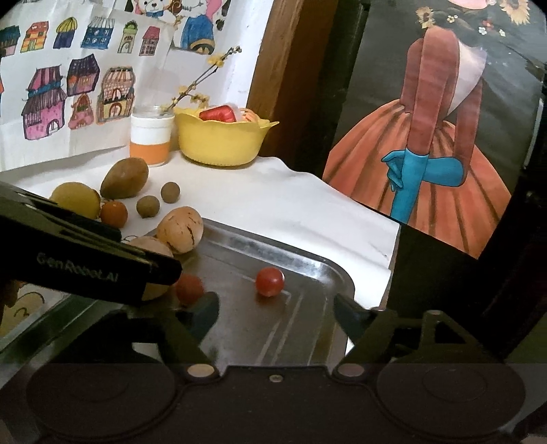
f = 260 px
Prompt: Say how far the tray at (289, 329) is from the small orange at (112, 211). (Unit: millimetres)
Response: The segment joining the tray at (289, 329) and the small orange at (112, 211) has a length of 218 millimetres.

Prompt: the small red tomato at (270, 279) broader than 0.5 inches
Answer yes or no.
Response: Yes.

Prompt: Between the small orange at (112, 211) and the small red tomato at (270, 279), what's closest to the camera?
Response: Looking at the small orange at (112, 211) and the small red tomato at (270, 279), what sits nearer the lens is the small red tomato.

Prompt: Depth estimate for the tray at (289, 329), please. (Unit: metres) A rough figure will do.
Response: From the lens, the tray at (289, 329) is about 0.19 metres away.

